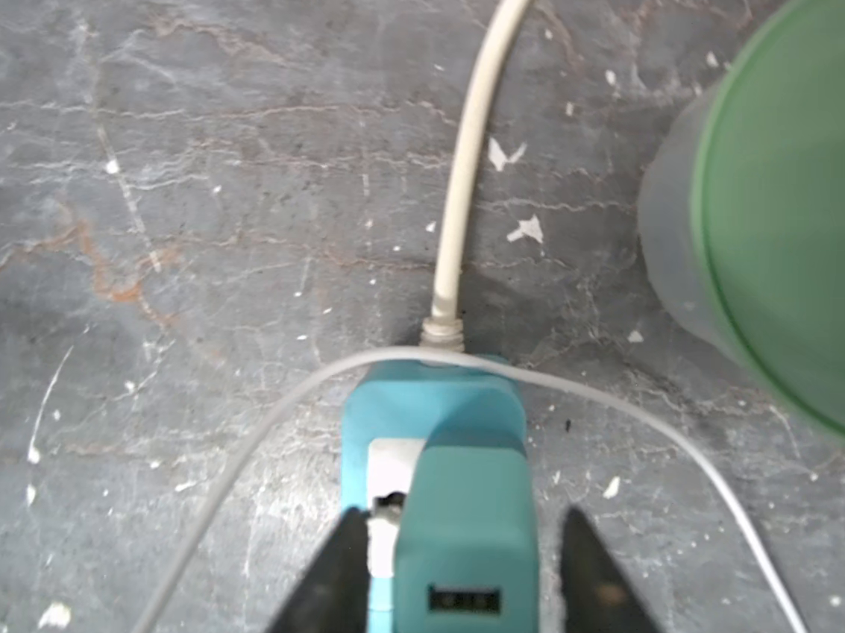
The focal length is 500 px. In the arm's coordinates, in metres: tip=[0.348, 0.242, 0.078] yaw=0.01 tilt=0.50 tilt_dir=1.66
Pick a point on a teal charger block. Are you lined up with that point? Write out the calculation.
Teal charger block: at (465, 571)
Going straight down, the gripper lands at: (473, 530)
Error right in the picture ≈ 0.000 m
Error up in the picture ≈ 0.002 m
Picture right, in the arm's axes = (cos(yaw), sin(yaw)) = (cos(0.01), sin(0.01)) = (1.000, 0.010)
Picture up, in the arm's axes = (-sin(yaw), cos(yaw)) = (-0.010, 1.000)
Move = error right · picture right + error up · picture up = 0.000 · (1.000, 0.010) + 0.002 · (-0.010, 1.000) = (0.000, 0.002) m
Goal = tip + move = (0.348, 0.242) + (0.000, 0.002) = (0.348, 0.244) m
Length of the move = √(0.000² + 0.002²) = 0.002 m
Lined up (within 0.02 m)? 0.002 < 0.02, so yes
